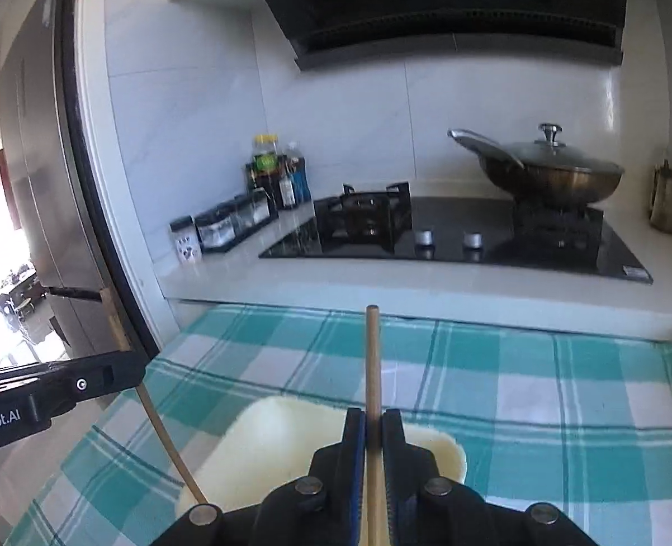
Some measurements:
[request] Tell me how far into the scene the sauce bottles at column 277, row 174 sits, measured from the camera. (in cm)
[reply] 100.4 cm.
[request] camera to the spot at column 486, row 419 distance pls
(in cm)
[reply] 31.5 cm.
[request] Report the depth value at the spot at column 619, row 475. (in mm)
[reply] 202 mm.
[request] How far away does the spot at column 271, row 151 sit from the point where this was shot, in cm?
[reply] 101.4 cm.
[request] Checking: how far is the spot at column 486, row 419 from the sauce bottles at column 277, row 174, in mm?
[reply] 891 mm.
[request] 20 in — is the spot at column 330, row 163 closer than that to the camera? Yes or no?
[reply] No.
